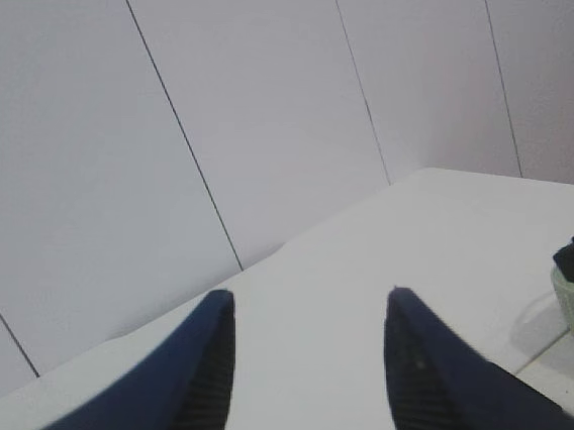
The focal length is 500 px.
So how far is the spot at pixel (x=200, y=428) from the spot at pixel (x=223, y=247)? (Unit: cm) Number only. -> 94.1
The spot at pixel (x=388, y=134) vs the spot at pixel (x=200, y=428), which is nearer the lens? -> spot at pixel (x=200, y=428)
How far into the scene is the spot at pixel (x=290, y=365), counting from the camera? (Unit: cm) Number only. -> 68.1
From where the camera stands, is the spot at pixel (x=223, y=247) or the spot at pixel (x=106, y=14) closer? -> spot at pixel (x=106, y=14)
I'm checking: the spot at pixel (x=97, y=374) further than 40 cm from the camera? -> yes
How far from the camera would you say the spot at pixel (x=252, y=262) is? (Unit: cm) Number only. -> 105.3
What's the straight distance from the spot at pixel (x=388, y=134) over to the spot at pixel (x=106, y=14)? (Unit: cm) Number only. -> 63.2
